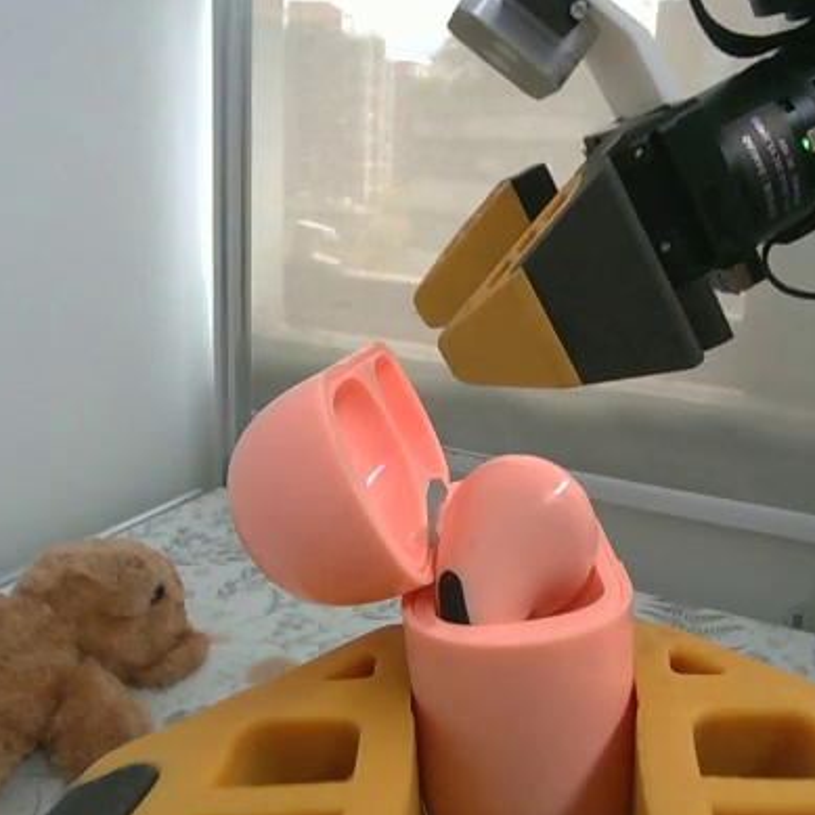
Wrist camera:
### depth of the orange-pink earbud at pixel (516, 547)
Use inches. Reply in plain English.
The orange-pink earbud at pixel (516, 547) appears at a camera distance of 2.9 inches.

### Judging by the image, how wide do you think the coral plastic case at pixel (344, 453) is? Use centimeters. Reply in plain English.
To fit around the coral plastic case at pixel (344, 453), the fingers should spread 2.2 centimeters.

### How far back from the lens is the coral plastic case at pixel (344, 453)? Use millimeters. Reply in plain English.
In this image, the depth of the coral plastic case at pixel (344, 453) is roughly 75 millimeters.

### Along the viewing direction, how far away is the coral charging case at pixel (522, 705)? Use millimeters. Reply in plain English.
In camera coordinates, the coral charging case at pixel (522, 705) has a depth of 68 millimeters.

